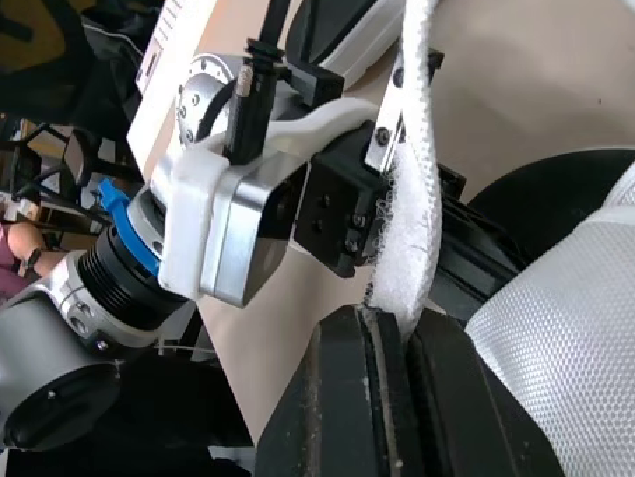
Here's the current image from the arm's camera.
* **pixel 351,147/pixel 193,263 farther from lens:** pixel 351,147
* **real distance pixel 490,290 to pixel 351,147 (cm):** 7.1
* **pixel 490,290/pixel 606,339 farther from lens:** pixel 490,290
